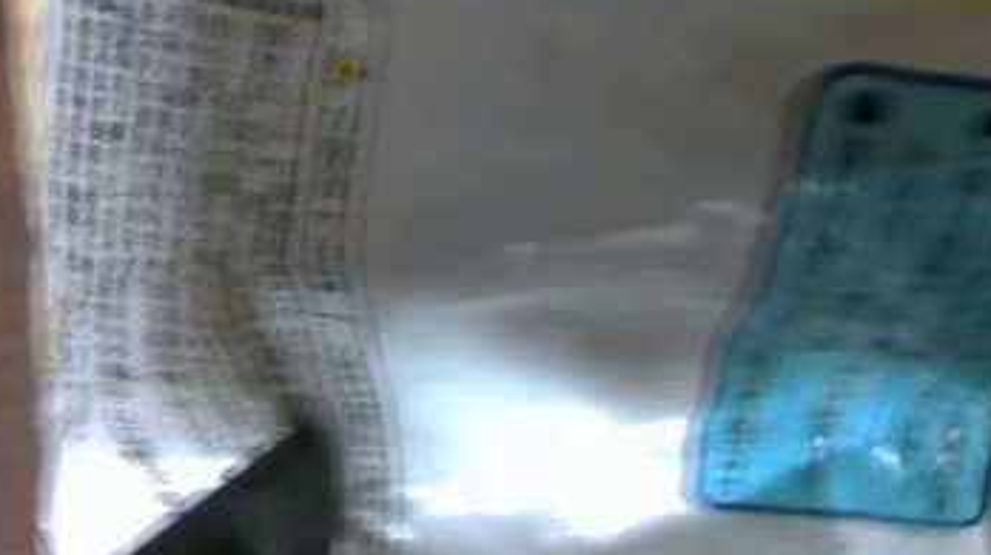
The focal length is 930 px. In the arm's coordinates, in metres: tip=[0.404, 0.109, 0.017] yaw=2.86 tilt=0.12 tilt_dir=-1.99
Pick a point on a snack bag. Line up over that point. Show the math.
Snack bag: pixel (656, 106)
Where the gripper would land: (629, 458)
Error right in the picture ≈ 0.002 m
Error up in the picture ≈ 0.039 m
Picture right, in the arm's axes = (cos(yaw), sin(yaw)) = (cos(2.86), sin(2.86)) = (-0.961, 0.278)
Picture up, in the arm's axes = (-sin(yaw), cos(yaw)) = (-0.278, -0.961)
Move = error right × picture right + error up × picture up = 0.002 × (-0.961, 0.278) + 0.039 × (-0.278, -0.961) = (-0.013, -0.037) m
Goal = tip + move = (0.404, 0.109) + (-0.013, -0.037) = (0.391, 0.072) m
Distance to move = √((-0.013)² + (-0.037)²) = 0.039 m
Lined up already (within 0.02 m)? 0.039 ≥ 0.02, so no
